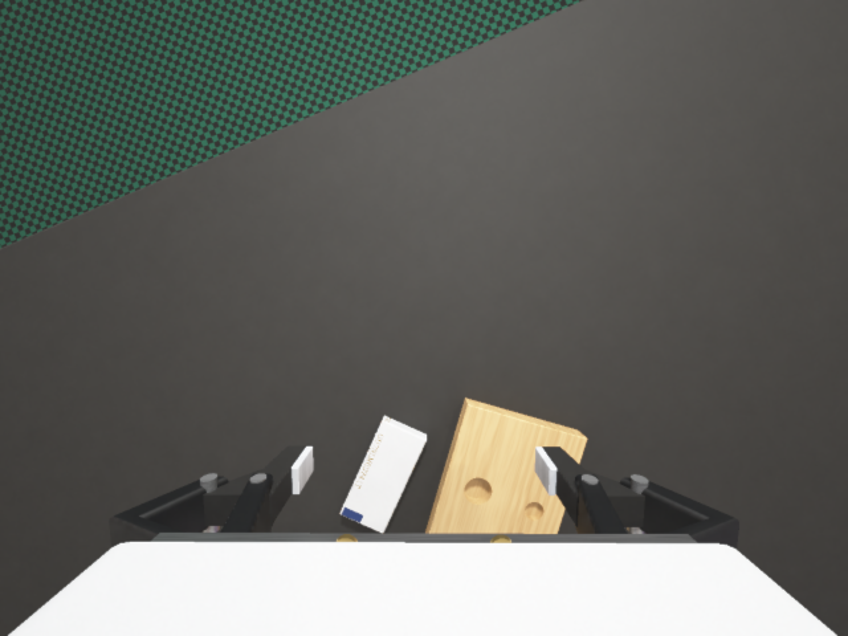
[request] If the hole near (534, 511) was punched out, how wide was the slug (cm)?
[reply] 1.1
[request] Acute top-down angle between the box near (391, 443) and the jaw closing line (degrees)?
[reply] 66
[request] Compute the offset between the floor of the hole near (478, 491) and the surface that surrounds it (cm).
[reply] 0.6
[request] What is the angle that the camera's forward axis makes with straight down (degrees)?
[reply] 3
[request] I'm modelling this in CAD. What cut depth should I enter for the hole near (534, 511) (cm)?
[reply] 0.4
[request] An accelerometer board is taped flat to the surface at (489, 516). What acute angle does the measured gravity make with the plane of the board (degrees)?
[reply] 90
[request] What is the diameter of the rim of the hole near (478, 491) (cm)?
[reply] 1.5
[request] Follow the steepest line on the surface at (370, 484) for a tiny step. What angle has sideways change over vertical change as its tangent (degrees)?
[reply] 90
